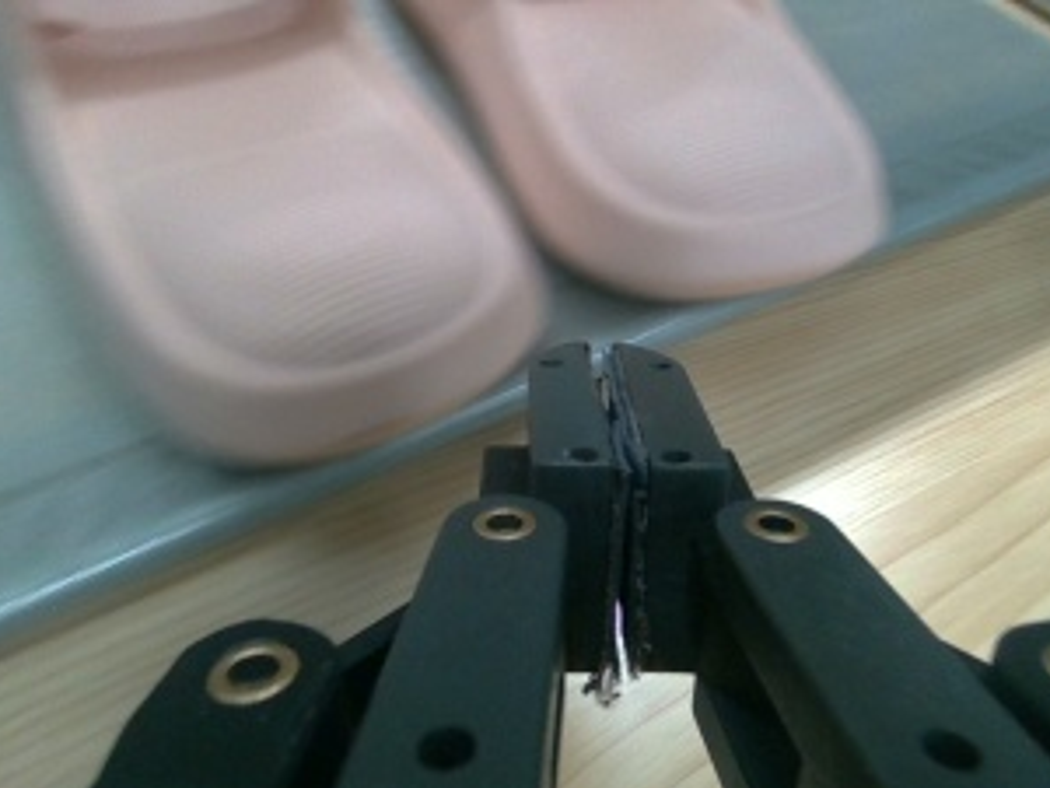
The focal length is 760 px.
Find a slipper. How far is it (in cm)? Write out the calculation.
Location: (278, 208)
Edge pixels: (85, 265), (428, 115)
Size in the image = sqrt((428 - 85)**2 + (265 - 115)**2) = 374 px
Real size ~ 8.3 cm
Distance from the camera = focal length * real size / size in the image = 760 * 8.3 / 374 = 16.9 cm
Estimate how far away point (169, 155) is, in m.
0.166
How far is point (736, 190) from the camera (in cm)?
17.1
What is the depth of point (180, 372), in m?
0.133
